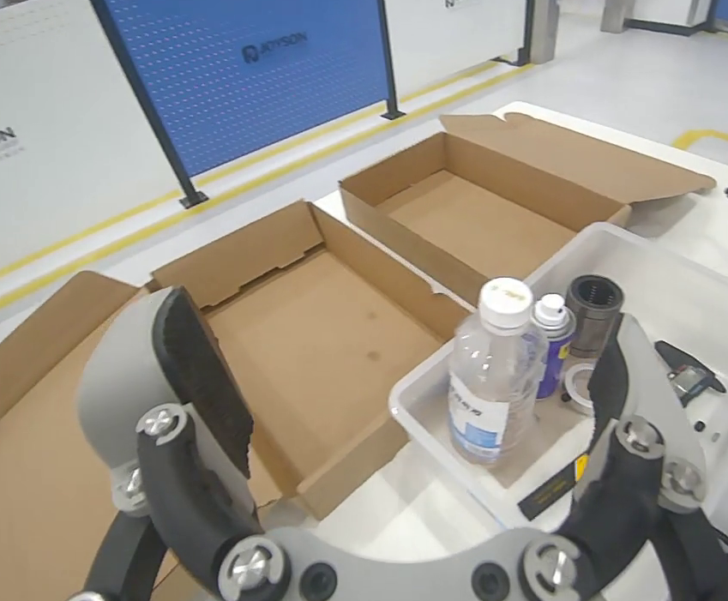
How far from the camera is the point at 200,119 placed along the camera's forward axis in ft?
7.306

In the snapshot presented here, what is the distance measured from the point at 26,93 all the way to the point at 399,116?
6.608 feet

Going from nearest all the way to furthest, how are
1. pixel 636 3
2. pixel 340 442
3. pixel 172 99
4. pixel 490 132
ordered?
pixel 340 442, pixel 490 132, pixel 172 99, pixel 636 3

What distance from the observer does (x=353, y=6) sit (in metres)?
2.321

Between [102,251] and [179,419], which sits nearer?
[179,419]

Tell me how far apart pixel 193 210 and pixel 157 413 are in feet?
7.870

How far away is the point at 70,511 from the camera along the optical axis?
0.348 meters

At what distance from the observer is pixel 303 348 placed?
18.21 inches

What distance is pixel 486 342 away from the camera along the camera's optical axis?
0.811 ft

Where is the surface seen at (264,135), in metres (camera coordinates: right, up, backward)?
(-0.597, 0.988, -2.487)

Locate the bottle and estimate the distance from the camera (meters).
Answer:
(490,381), 0.254 meters

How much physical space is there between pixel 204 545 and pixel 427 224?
0.549m

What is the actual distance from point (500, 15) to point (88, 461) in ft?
12.023

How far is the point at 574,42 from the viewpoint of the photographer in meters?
3.416

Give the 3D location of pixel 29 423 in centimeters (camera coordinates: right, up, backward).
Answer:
(-33.3, -12.2, -42.2)

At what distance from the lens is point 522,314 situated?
0.732 ft

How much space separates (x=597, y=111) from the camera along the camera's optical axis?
241.3 cm

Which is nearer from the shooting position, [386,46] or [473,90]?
[386,46]
